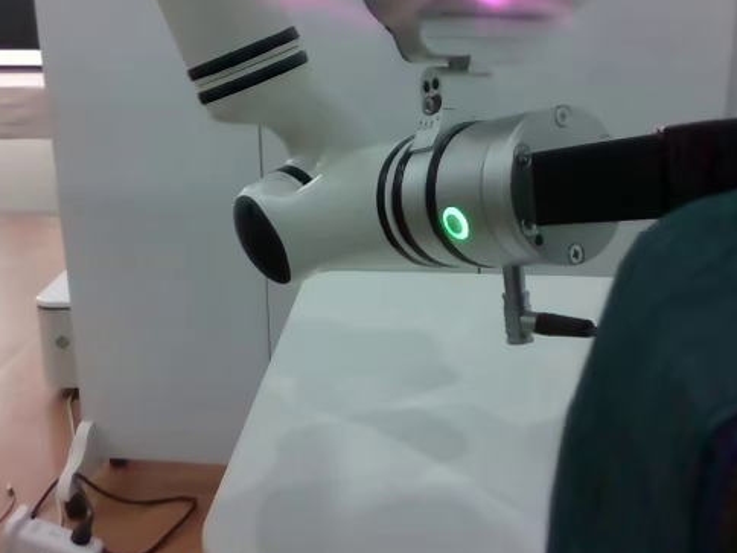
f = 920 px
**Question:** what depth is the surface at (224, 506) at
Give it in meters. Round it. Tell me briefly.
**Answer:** Looks like 0.4m.

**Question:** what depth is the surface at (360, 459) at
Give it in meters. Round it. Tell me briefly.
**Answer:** Looks like 0.5m.

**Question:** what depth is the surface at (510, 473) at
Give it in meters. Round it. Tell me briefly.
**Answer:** Looks like 0.4m.

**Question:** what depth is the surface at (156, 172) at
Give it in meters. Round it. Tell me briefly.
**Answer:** Looks like 1.5m.

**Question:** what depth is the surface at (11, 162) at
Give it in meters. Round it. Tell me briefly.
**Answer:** Looks like 4.6m.

